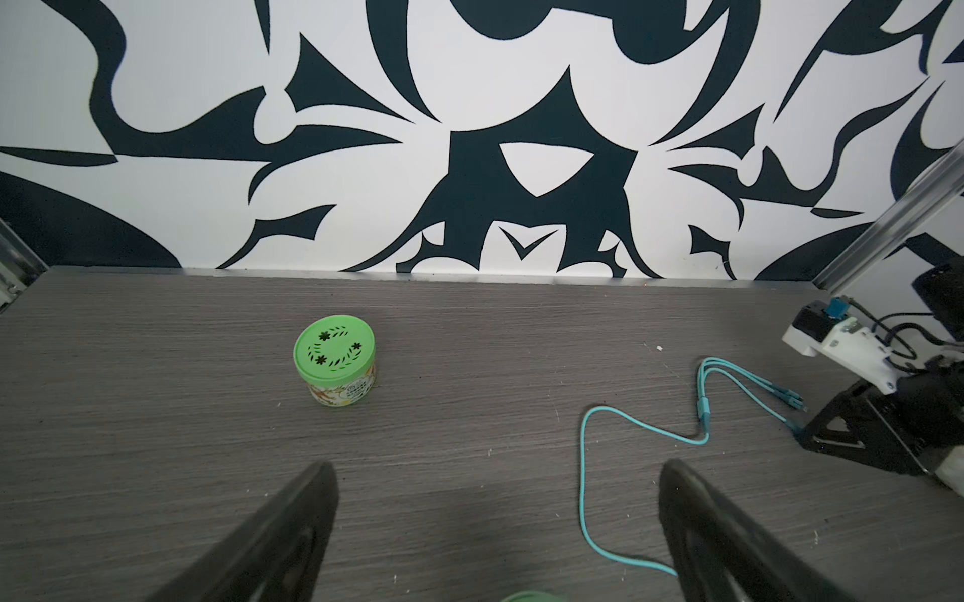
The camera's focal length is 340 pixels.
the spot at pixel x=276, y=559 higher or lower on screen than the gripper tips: lower
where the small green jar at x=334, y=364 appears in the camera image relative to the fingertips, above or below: above
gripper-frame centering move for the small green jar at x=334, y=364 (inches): 5.5 to the left; 4.0 down
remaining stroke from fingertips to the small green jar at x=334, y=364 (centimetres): 17.5
